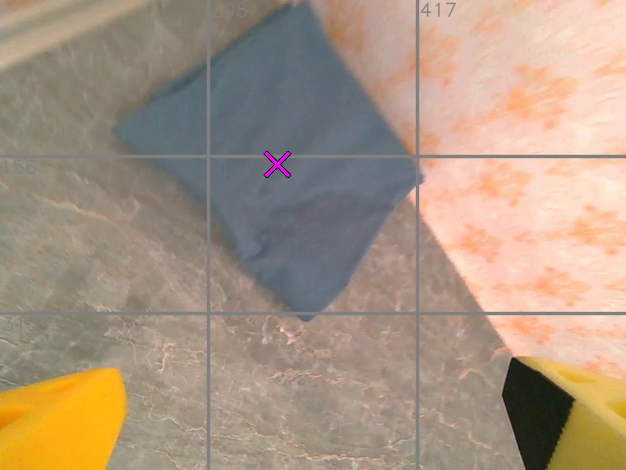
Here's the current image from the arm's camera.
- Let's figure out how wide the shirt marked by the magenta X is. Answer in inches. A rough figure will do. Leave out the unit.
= 8
